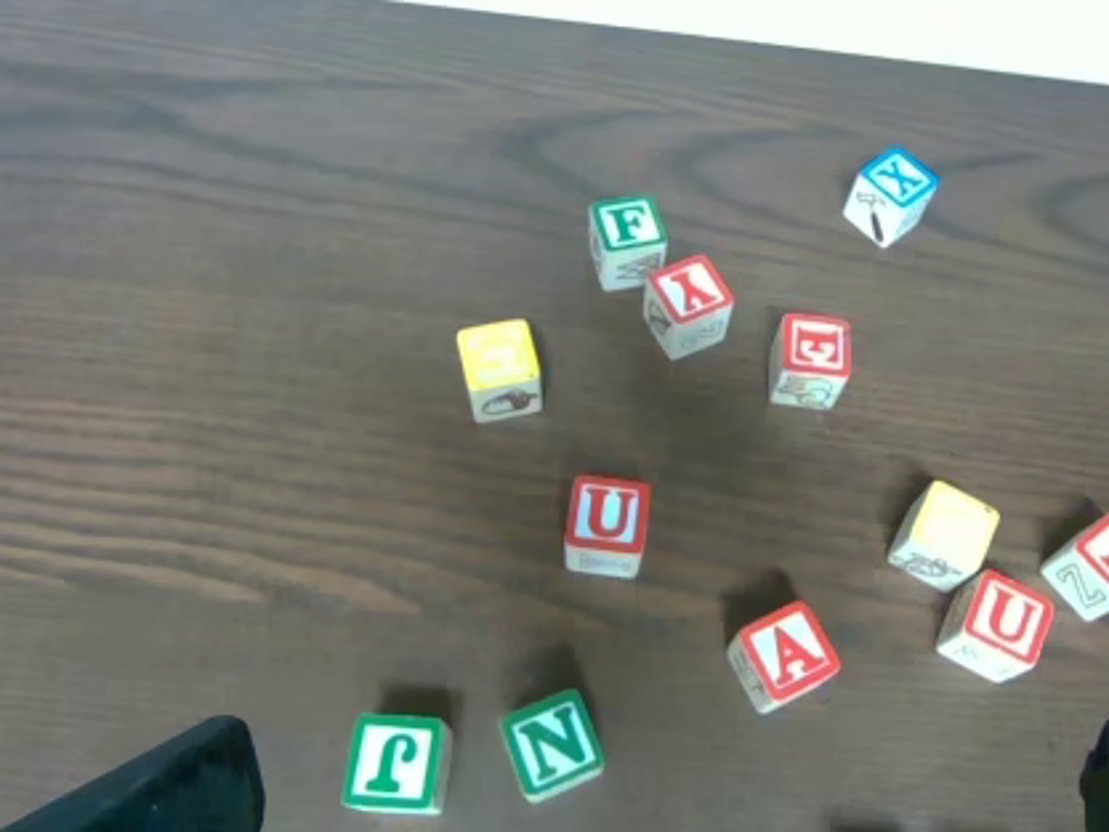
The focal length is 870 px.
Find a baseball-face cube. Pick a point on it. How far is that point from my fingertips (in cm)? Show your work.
Where the fingertips would meet: at (657, 769), depth ≈ 9.5 cm
Baseball-face cube: at (780, 652), depth ≈ 31.9 cm
Ahead = object depth - fingertip depth = 31.9 - 9.5 = 22.4 cm
Right of the fingertips ≈ 4.3 cm
Down from the fingertips ≈ 3.6 cm
Total distance = sqrt(ahead^2 + right^2 + down^2) = sqrt(22.4^2 + 4.3^2 + 3.6^2) = 23.1 cm
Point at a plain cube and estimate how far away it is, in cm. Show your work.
Location: (940, 546)
Edges: (923, 581), (965, 496)
Apparent size = sqrt((965 - 923)^2 + (581 - 496)^2) = 95 px
Physical size ≈ 4.0 cm
Depth = focal length * physical size / apparent size = 870 * 4.0 / 95 = 36.6 cm
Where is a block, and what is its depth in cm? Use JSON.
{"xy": [1105, 567], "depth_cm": 34.6}
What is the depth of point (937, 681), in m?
0.351
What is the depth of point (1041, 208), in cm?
46.7
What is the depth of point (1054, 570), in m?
0.365
